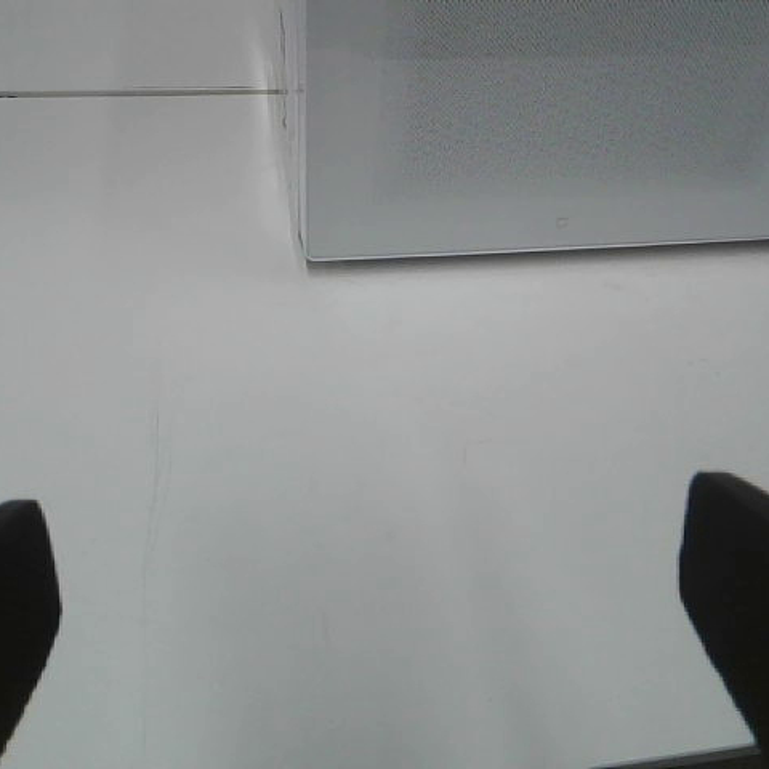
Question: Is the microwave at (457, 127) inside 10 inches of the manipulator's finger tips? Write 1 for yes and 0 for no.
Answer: 0

